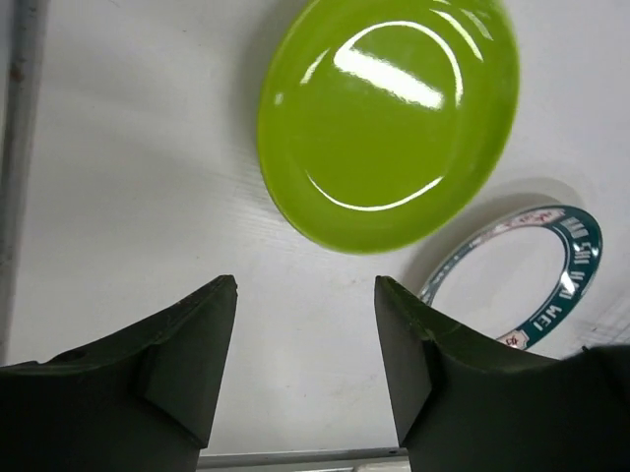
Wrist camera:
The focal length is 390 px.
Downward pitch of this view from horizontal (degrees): 54 deg
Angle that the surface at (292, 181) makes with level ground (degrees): 22 deg
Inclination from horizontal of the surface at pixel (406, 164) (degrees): 1 deg
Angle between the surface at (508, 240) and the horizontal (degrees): 7 deg
